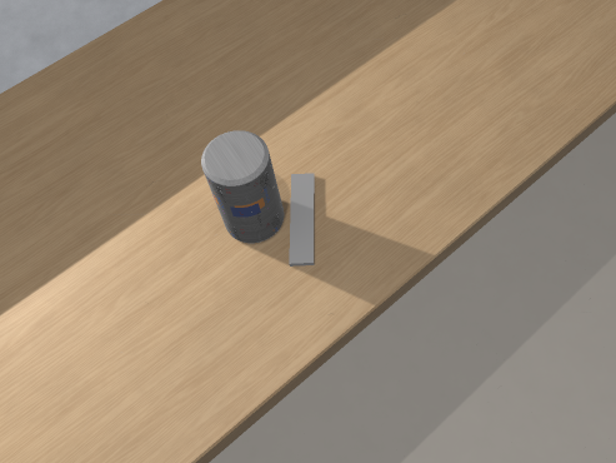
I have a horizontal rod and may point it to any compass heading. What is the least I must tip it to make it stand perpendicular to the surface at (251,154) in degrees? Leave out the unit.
90
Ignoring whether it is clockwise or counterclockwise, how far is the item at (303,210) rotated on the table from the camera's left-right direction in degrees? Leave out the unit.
90
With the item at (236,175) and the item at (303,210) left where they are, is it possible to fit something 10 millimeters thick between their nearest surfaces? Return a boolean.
false
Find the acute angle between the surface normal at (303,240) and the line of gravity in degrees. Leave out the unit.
0
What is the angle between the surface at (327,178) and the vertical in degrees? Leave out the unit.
90
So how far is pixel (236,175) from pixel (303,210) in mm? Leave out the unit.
130
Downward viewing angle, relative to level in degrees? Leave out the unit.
60
